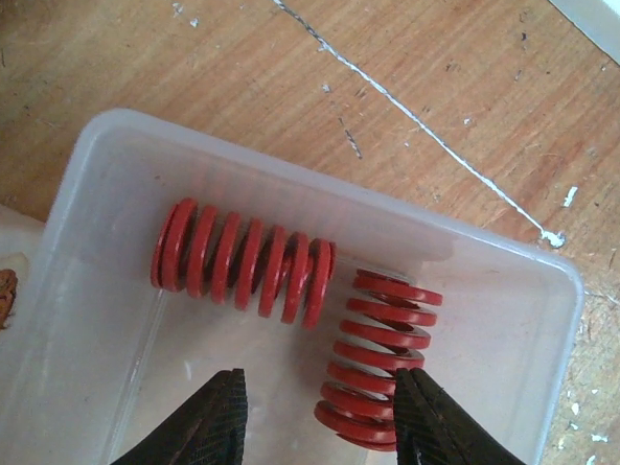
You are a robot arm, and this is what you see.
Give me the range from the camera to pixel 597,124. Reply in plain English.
Pixel 597,124 lies at roughly 17 cm from the camera.

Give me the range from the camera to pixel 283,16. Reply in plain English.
Pixel 283,16 lies at roughly 16 cm from the camera.

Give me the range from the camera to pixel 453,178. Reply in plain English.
Pixel 453,178 lies at roughly 16 cm from the camera.

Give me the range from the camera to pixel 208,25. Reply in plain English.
Pixel 208,25 lies at roughly 15 cm from the camera.

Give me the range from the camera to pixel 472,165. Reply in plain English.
Pixel 472,165 lies at roughly 16 cm from the camera.

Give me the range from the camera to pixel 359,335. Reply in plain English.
Pixel 359,335 lies at roughly 13 cm from the camera.

